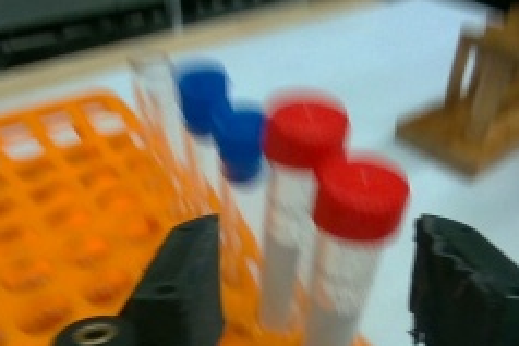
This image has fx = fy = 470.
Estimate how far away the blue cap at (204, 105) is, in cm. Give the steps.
Actual size ≈ 2.1 cm
Edges: (200, 64), (207, 133)
Size in the image = √((207 - 200)² + (133 - 64)²) = 69 px
Depth = focal length × actual size / size in the image = 470 × 2.1 / 69 = 14.3 cm
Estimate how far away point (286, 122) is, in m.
0.110
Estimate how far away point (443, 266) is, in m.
0.083
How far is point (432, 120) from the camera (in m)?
0.334
